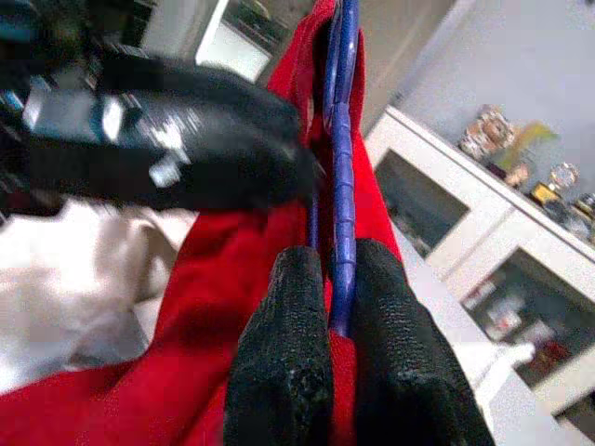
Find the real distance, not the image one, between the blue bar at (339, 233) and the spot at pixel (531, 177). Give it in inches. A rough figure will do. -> 48 inches.
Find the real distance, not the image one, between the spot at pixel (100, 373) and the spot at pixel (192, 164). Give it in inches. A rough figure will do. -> 6 inches.
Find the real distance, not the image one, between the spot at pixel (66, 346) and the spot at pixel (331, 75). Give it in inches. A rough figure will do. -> 8 inches.
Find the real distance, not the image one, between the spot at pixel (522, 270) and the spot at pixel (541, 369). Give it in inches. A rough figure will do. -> 9 inches.
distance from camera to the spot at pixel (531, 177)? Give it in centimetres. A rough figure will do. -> 109 centimetres.
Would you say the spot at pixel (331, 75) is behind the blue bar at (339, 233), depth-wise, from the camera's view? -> Yes.
